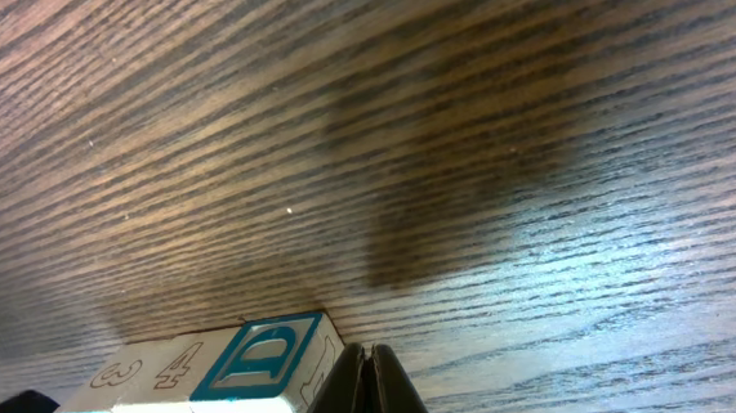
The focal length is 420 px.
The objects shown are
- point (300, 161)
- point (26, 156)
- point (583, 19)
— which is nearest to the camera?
point (583, 19)

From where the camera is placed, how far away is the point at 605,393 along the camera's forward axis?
0.342ft

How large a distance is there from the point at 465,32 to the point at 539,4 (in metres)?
0.01

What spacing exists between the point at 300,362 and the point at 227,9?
0.266ft

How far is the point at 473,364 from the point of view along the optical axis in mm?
112

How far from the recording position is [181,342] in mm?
135

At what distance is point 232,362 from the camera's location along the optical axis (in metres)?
0.11

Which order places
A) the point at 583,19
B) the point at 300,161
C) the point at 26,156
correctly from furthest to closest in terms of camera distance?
the point at 26,156
the point at 300,161
the point at 583,19

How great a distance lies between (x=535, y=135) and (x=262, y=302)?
0.285 ft

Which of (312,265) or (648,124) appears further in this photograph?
(312,265)

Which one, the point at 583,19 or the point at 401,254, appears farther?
the point at 401,254

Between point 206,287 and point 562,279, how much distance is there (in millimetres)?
98

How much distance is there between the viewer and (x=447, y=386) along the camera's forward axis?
11.8 cm

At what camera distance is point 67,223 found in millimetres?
130

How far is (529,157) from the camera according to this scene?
84 mm

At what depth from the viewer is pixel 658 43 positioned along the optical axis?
6.9 cm

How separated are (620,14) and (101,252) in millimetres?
149

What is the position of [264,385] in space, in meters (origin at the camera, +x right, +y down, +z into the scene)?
(-0.024, 0.042, 0.097)

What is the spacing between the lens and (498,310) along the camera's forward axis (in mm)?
102

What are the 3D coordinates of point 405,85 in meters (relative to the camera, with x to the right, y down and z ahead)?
(0.007, -0.024, 0.083)

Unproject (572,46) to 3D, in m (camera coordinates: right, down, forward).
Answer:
(0.036, -0.028, 0.073)

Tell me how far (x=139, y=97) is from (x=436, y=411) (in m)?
0.12
